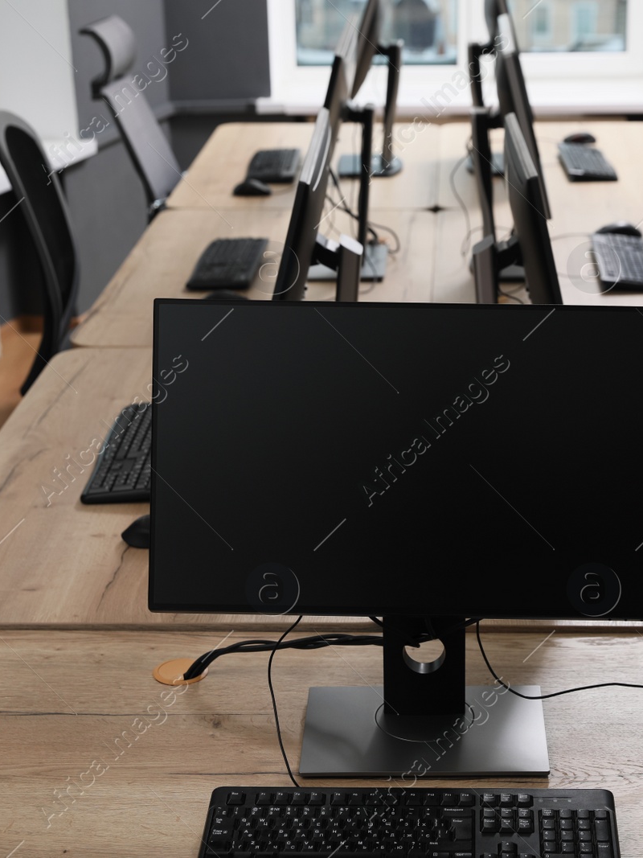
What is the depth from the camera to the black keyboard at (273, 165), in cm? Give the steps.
Edge pixels: (247, 167), (300, 165)
Physical span across the line of sight ≈ 17.9 cm
Span in the image = √((300 - 247)² + (167 - 165)²) = 53 px
Focal length ≈ 1130 px
Depth = focal length · physical span / span in the image = 1130 · 17.9 / 53 = 381.6 cm
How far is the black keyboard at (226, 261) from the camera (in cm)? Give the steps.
Edge pixels: (186, 288), (267, 240)
Physical span across the line of sight ≈ 23.6 cm
Span in the image = √((267 - 186)² + (288 - 240)²) = 94 px
Depth = focal length · physical span / span in the image = 1130 · 23.6 / 94 = 283.7 cm
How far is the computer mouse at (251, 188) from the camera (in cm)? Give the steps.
Edge pixels: (233, 189), (271, 188)
Physical span across the line of sight ≈ 11.9 cm
Span in the image = √((271 - 233)² + (189 - 188)²) = 38 px
Depth = focal length · physical span / span in the image = 1130 · 11.9 / 38 = 353.9 cm
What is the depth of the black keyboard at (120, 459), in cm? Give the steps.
Edge pixels: (133, 403), (133, 502)
Physical span across the line of sight ≈ 16.2 cm
Span in the image = 502 - 403 = 99 px
Depth = focal length · physical span / span in the image = 1130 · 16.2 / 99 = 184.9 cm
